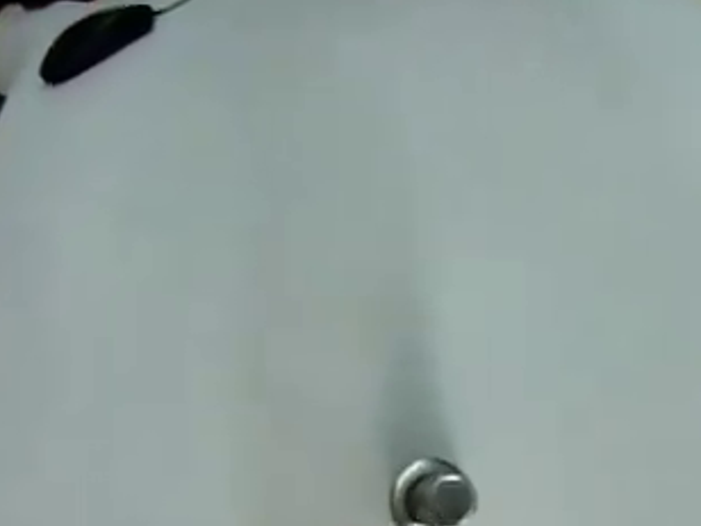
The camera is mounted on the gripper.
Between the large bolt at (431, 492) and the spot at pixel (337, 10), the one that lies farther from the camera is the spot at pixel (337, 10).
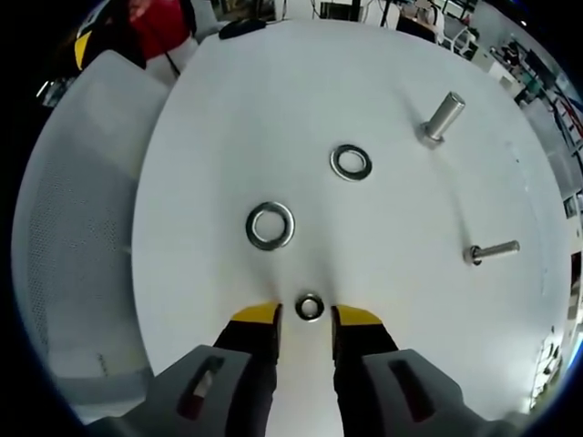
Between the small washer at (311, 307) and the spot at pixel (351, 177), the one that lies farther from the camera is the spot at pixel (351, 177).
